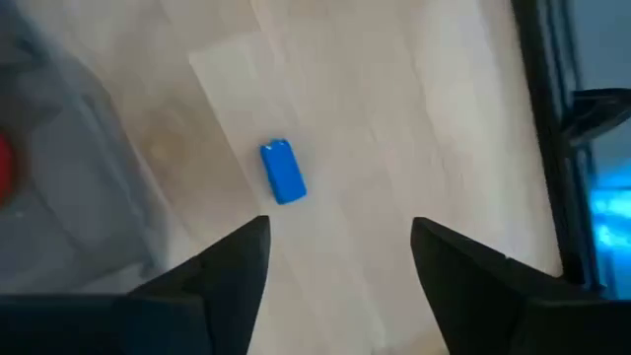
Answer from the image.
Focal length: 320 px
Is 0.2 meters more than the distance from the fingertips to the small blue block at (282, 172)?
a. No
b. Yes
b
